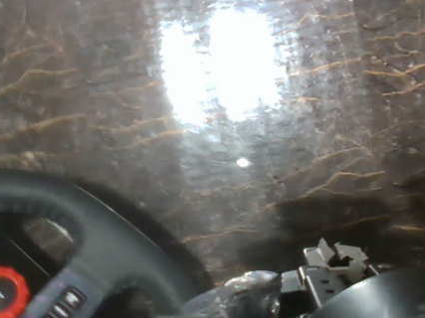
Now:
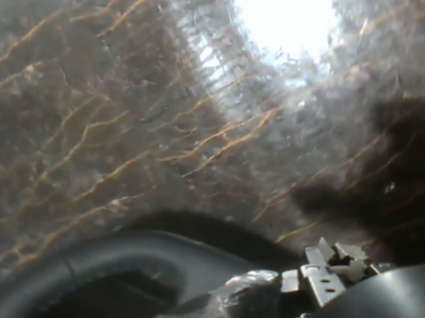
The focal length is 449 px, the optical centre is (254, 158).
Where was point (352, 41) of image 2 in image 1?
[306, 74]
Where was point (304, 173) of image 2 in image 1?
[229, 181]
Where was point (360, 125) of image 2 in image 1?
[293, 151]
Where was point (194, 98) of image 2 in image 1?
[148, 78]
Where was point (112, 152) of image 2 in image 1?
[46, 103]
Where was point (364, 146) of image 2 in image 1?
[291, 172]
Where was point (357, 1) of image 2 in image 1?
[320, 43]
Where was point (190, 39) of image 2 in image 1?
[163, 22]
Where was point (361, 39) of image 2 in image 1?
[314, 75]
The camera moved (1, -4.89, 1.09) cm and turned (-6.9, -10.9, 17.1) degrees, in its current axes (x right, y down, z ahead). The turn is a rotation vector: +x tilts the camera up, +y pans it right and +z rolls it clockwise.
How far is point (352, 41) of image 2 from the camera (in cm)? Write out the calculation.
In image 1: (306, 74)
Lens distortion: small
Corrected for the turn = (306, 74) rotated by (6.9, 10.9, -17.1) degrees = (360, -13)
Disparity in y = -13 − 41 = -54 px
Pixels from centre = -13 − 158 = -171 px
Depth = (focal length × move down − pixels from centre × move ahead) ÷ disparity = (449 × (-4.89) − (-171) × 1.09) ÷ (-54) = (-2195.61 − (-186.39)) ÷ (-54) = -2009.22 ÷ (-54) = 37.2 cm
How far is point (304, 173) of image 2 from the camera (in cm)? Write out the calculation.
In image 1: (229, 181)
Lens distortion: small
Corrected for the turn = (229, 181) rotated by (6.9, 10.9, -17.1) degrees = (314, 121)
Disparity in y = 121 − 173 = -52 px
Pixels from centre = 121 − 158 = -37 px
Depth = (focal length × move down − pixels from centre × move ahead) ÷ disparity = (449 × (-4.89) − (-37) × 1.09) ÷ (-52) = (-2195.61 − (-40.33)) ÷ (-52) = -2155.28 ÷ (-52) = 41.4 cm
